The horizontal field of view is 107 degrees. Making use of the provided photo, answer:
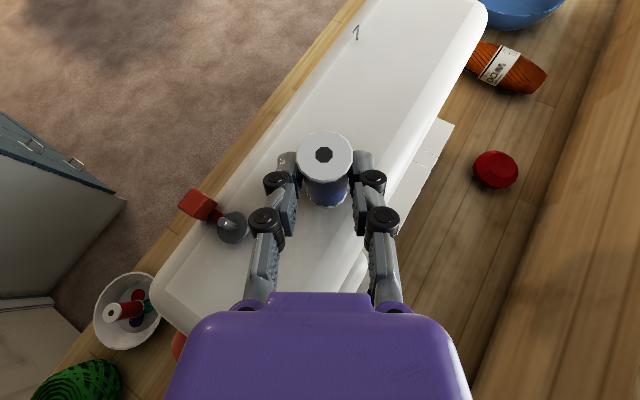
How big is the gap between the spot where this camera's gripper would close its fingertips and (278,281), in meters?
0.072

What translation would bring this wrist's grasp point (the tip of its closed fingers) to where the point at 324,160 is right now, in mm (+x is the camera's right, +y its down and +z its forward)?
(-1, -8, -12)

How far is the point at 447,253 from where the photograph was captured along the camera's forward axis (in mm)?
421

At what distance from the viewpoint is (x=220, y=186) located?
0.483 m

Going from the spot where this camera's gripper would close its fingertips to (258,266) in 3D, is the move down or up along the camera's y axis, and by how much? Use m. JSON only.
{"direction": "down", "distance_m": 0.034}

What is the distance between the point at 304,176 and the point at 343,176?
20mm

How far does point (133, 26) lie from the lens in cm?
171.0

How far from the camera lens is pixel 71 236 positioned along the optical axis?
44.86 inches

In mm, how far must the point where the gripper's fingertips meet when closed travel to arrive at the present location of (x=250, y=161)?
74

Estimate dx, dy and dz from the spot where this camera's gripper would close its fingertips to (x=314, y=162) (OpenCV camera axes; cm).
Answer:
(-0.5, -0.7, -1.2)

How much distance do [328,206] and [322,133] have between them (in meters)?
0.054

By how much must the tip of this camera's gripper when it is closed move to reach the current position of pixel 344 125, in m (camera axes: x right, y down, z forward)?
(0.016, -0.045, 0.051)

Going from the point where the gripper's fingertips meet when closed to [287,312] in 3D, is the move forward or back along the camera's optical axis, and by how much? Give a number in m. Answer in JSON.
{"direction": "back", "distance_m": 0.070}

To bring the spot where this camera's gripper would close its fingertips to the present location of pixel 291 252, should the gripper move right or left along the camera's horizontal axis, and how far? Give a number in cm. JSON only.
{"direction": "left", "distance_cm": 2.1}

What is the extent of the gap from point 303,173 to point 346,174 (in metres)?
0.023

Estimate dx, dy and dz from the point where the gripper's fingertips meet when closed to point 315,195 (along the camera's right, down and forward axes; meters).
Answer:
(-0.005, 0.009, 0.012)

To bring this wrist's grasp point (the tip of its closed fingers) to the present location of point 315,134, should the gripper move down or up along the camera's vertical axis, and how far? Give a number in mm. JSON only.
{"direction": "up", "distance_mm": 22}

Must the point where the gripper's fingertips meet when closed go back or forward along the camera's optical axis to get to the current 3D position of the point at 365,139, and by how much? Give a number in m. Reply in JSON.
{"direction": "forward", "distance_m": 0.046}

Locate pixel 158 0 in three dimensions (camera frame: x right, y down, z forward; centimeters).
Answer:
(-120.0, -148.3, 177.8)

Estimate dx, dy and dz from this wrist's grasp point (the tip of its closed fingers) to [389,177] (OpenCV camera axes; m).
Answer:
(0.047, -0.004, 0.041)
